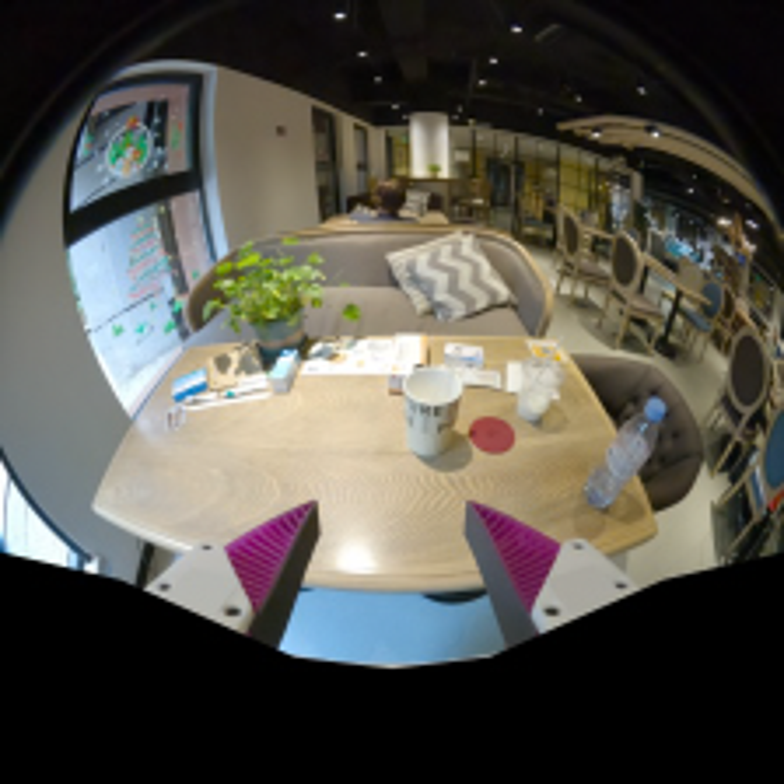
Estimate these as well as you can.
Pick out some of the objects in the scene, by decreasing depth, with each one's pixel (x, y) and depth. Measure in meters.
zigzag patterned pillow: [414, 201]; 3.198 m
wooden dining chair: [582, 267]; 2.440 m
wooden dining chair: [628, 264]; 1.723 m
gray sofa: [355, 267]; 1.575 m
zigzag patterned pillow: [400, 260]; 1.466 m
zigzag patterned pillow: [460, 281]; 1.336 m
blue and white box: [456, 355]; 0.717 m
blue and white box: [285, 365]; 0.663 m
blue and white box: [187, 386]; 0.638 m
green potted plant: [271, 295]; 0.626 m
red round coaster: [495, 435]; 0.547 m
white paper cup: [432, 397]; 0.511 m
clear plastic water bottle: [635, 442]; 0.324 m

